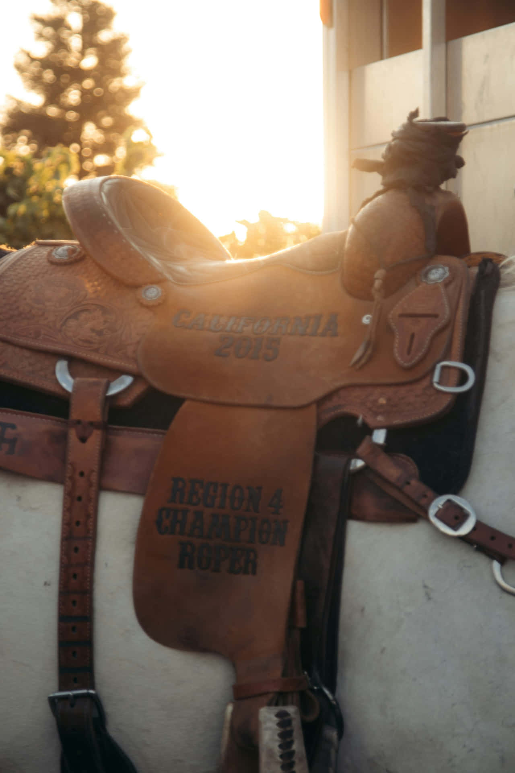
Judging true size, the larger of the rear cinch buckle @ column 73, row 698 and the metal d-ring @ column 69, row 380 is the metal d-ring.
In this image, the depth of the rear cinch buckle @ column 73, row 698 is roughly 1.3 meters.
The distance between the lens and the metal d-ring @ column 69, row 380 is 1.4 meters.
